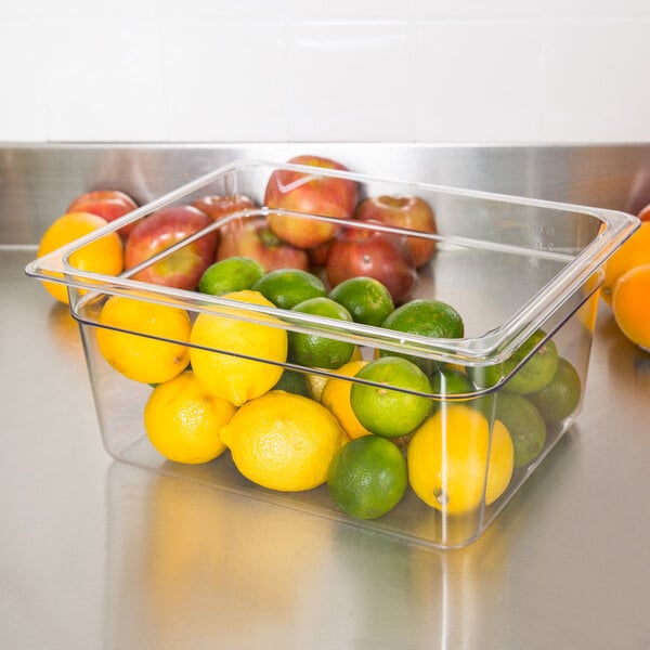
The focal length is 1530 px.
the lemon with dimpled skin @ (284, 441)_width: 65 millimeters.
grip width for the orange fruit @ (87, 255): 76 millimeters.
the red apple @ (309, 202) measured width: 81 millimeters.
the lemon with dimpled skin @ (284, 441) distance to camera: 1027 millimeters.
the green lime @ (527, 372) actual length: 59 millimeters.
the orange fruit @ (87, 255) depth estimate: 1171 millimeters.
